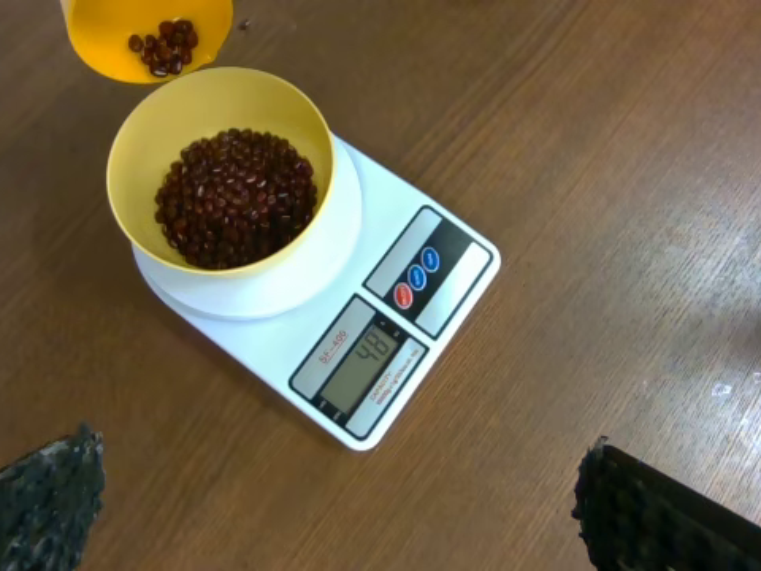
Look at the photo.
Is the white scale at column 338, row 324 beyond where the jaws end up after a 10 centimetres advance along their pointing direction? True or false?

True.

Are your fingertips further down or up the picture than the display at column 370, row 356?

In the picture, the fingertips appear further down.

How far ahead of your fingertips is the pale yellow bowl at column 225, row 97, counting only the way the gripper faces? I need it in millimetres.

The pale yellow bowl at column 225, row 97: 246 millimetres.

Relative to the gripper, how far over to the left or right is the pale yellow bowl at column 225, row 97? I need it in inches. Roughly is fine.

3 inches to the left, more or less.

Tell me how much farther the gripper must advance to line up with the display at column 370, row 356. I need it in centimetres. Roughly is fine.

Estimated 19 centimetres.

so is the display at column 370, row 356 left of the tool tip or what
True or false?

False.

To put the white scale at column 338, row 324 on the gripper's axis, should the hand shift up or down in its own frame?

You'd move down.

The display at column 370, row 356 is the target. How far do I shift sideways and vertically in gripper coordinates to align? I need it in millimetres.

You'd move 13 millimetres to the right and 99 millimetres down.

